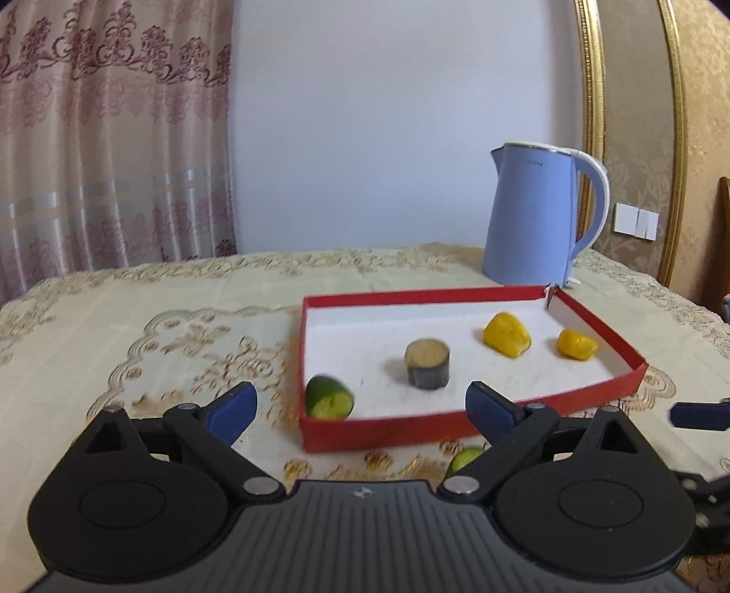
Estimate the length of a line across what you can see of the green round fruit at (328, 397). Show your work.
True span ≈ 3.3 cm
Opposite edges: (305, 397), (353, 397)
Apparent span = 353 - 305 = 48 px
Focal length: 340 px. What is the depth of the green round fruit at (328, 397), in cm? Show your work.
Distance = focal length · true span / apparent span = 340 · 3.3 / 48 = 23.4 cm
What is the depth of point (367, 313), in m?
0.378
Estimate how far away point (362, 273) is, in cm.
53.7
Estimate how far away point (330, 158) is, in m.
1.118
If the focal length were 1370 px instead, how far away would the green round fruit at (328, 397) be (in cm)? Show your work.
Distance = focal length · true span / apparent span = 1370 · 3.3 / 48 = 94.2 cm
